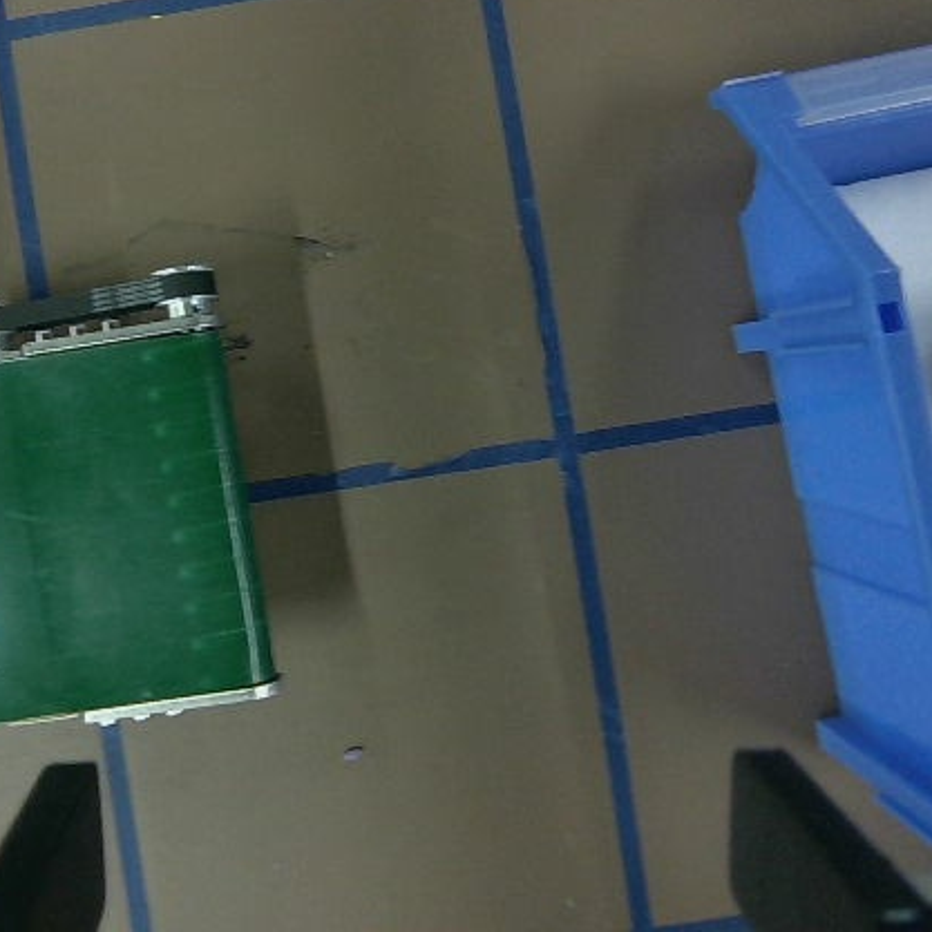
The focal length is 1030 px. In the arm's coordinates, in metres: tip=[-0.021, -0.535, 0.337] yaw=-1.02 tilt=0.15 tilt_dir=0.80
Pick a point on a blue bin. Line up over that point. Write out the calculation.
Blue bin: at (915, 725)
Where the gripper would land: (387, 554)
Error right in the picture ≈ 0.207 m
Error up in the picture ≈ -0.063 m
Picture right, in the arm's axes = (cos(yaw), sin(yaw)) = (cos(-1.02), sin(-1.02)) = (0.523, -0.852)
Picture up, in the arm's axes = (-sin(yaw), cos(yaw)) = (0.852, 0.523)
Move = error right * picture right + error up * picture up = 0.207 * (0.523, -0.852) + (-0.063) * (0.852, 0.523) = (0.055, -0.209) m
Target = tip + move = (-0.021, -0.535) + (0.055, -0.209) = (0.034, -0.744) m
Length of the move = sqrt(0.055^2 + (-0.209)^2) = 0.216 m
Lined up already (within 0.02 m)? 0.216 >= 0.02, so no
